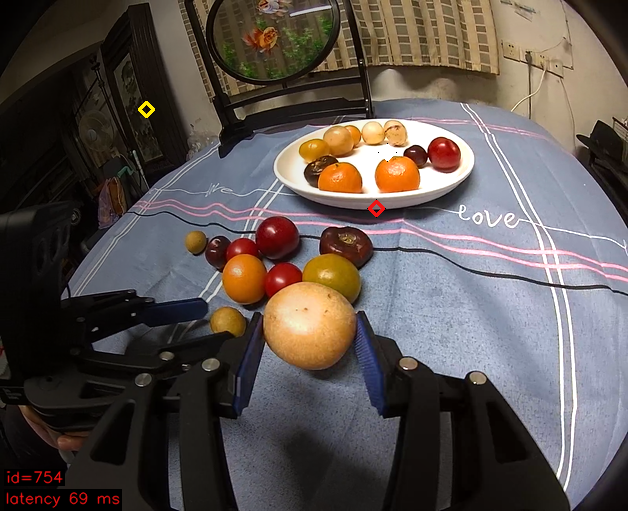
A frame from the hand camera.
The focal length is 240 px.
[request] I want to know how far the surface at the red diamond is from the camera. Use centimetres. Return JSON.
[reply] {"result_cm": 21.0}
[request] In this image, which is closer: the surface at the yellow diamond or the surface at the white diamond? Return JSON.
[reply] {"result": "surface at the white diamond"}
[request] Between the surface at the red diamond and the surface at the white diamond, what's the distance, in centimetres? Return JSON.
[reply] {"result_cm": 15.9}
